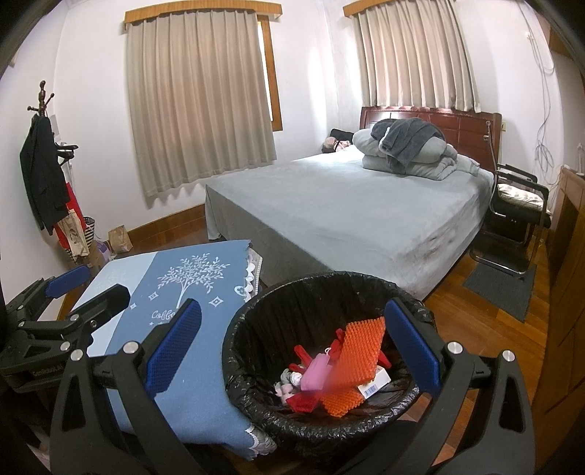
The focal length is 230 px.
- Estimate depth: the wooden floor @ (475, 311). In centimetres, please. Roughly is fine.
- About 80 cm
